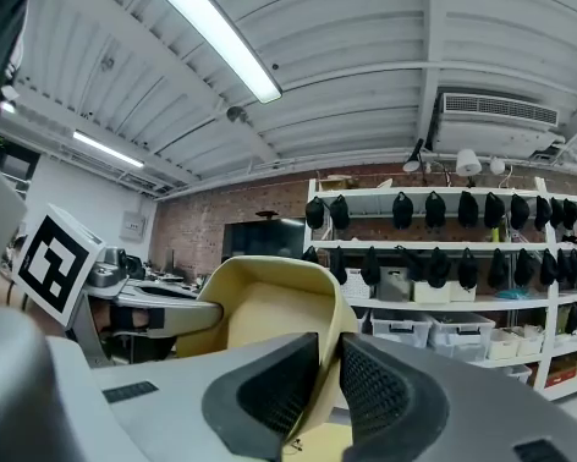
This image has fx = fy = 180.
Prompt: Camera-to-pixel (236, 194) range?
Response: 3.09 metres

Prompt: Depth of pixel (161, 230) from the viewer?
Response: 4.30 metres

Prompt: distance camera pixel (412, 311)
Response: 1.22 metres

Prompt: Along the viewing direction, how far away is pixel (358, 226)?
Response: 1.92 metres

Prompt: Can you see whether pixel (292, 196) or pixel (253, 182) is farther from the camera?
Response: Pixel (253, 182)

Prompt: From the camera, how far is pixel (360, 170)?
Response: 2.10 metres

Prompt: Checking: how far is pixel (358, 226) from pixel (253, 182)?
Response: 1.82 metres

